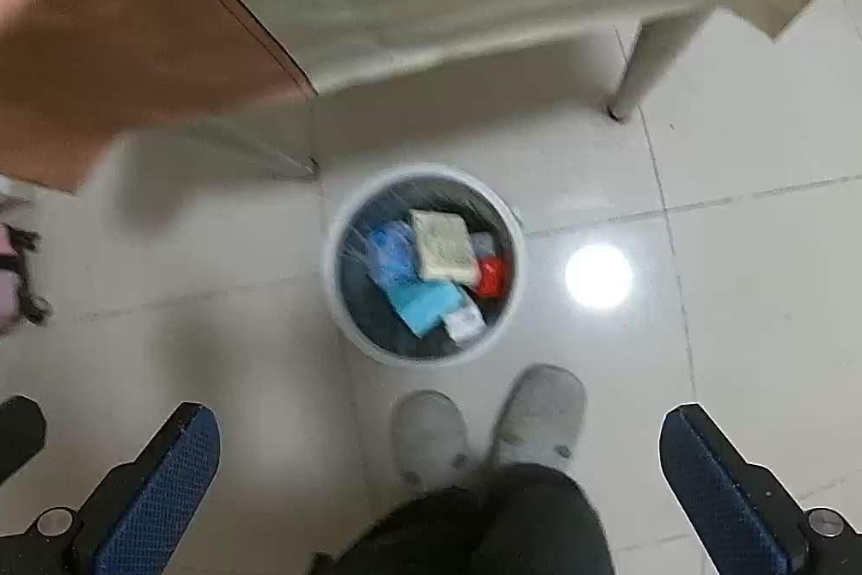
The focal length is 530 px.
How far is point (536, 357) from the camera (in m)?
0.865
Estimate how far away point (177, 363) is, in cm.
95.7
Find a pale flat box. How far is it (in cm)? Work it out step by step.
Pixel: (440, 243)
Opposite edges: (416, 252), (472, 244)
Size in the image = sqrt((472 - 416)**2 + (252 - 244)**2) = 57 px
Physical size ~ 7.6 cm
Depth = focal length * physical size / size in the image = 530 * 7.6 / 57 = 70.7 cm
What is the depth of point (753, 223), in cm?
82.2
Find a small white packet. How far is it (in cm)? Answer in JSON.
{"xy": [463, 325], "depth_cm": 67.0}
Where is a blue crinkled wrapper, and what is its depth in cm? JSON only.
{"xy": [388, 253], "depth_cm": 72.8}
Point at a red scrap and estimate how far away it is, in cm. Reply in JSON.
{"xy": [493, 274], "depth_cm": 69.7}
